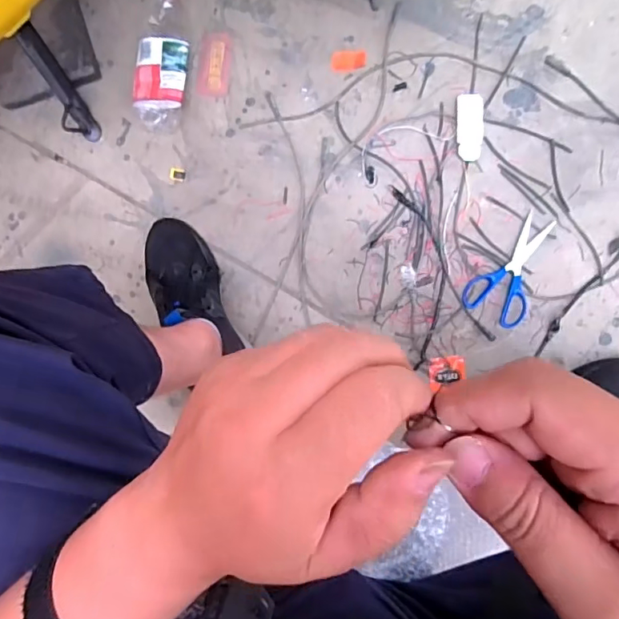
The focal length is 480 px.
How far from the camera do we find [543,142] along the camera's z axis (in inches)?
26.91

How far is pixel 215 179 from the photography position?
2.405 ft

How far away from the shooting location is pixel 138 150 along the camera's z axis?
74.0cm

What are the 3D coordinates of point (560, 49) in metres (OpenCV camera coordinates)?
(0.351, -0.363, 0.686)

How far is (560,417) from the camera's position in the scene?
138 mm

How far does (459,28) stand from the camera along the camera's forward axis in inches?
27.48

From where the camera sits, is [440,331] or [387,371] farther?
[440,331]

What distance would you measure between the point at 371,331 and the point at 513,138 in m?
0.335

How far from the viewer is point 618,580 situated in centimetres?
13.3

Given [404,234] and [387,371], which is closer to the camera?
[387,371]

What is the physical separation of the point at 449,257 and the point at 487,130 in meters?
0.185

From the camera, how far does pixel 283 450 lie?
0.140 metres

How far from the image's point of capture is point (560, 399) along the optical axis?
139mm

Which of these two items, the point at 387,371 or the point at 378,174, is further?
the point at 378,174

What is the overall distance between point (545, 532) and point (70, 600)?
188mm

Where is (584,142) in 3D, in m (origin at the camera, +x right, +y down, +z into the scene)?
(0.387, -0.234, 0.689)

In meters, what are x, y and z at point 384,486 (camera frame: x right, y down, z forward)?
(0.023, 0.053, 0.145)

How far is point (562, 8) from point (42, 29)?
0.742 metres

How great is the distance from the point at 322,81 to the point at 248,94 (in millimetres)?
111

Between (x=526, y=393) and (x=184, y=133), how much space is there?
705 mm

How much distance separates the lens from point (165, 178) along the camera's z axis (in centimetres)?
73.7
